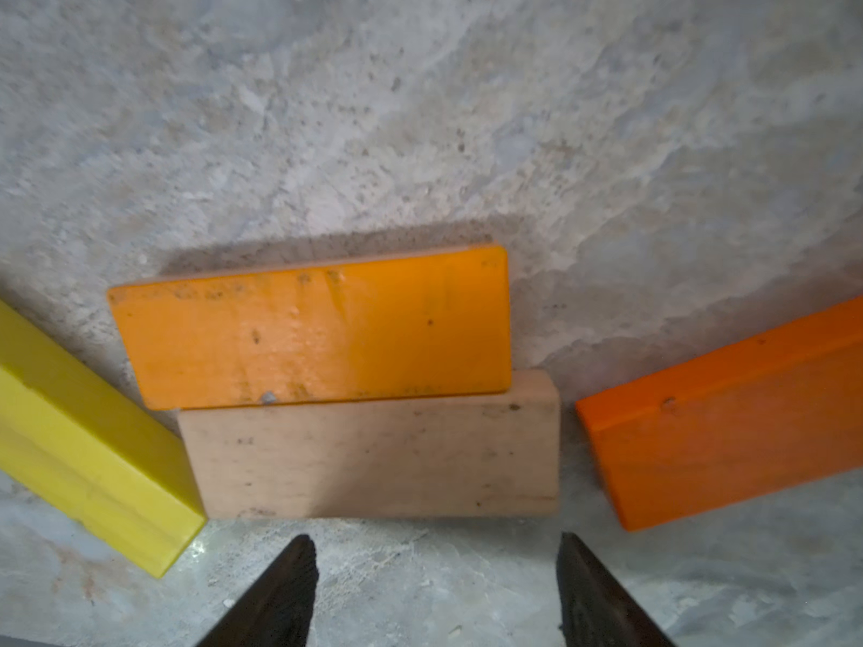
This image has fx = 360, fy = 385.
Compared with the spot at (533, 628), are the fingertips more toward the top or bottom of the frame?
The fingertips are nearer the top of the frame than the spot at (533, 628).
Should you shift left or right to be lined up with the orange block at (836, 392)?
Relative to the end effector, the orange block at (836, 392) falls on the right.
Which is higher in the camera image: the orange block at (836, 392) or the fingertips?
In the camera image, the orange block at (836, 392) appears higher than the fingertips.
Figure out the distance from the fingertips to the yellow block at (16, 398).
Measured from the fingertips, the yellow block at (16, 398) is 111 millimetres away.
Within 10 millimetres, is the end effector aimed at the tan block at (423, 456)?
No
